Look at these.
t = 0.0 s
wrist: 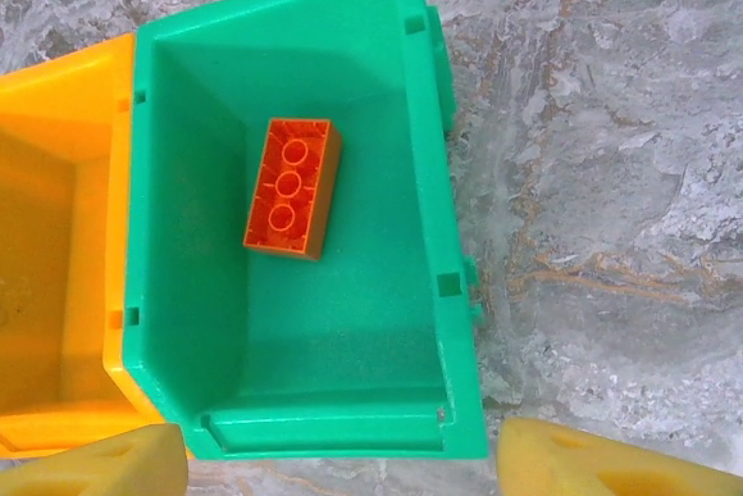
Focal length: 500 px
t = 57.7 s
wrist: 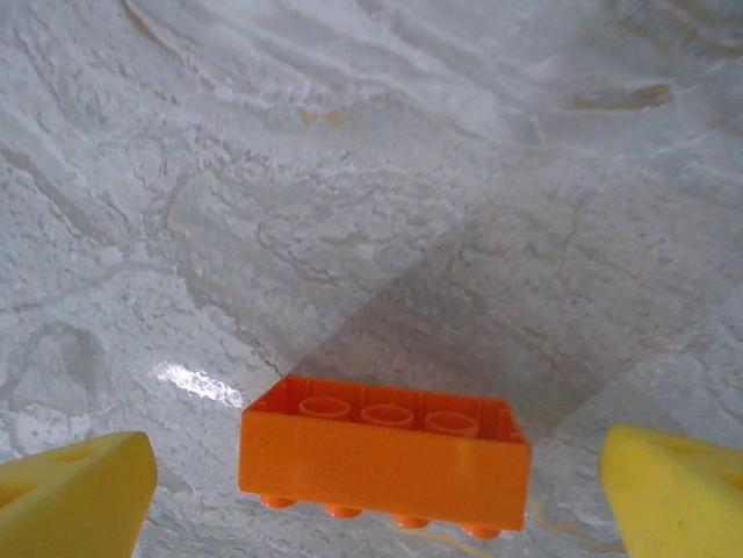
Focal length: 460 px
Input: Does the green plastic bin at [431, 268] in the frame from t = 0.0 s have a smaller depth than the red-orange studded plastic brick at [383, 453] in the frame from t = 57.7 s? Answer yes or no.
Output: no
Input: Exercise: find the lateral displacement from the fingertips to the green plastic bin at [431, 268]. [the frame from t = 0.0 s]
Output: 28 mm to the right
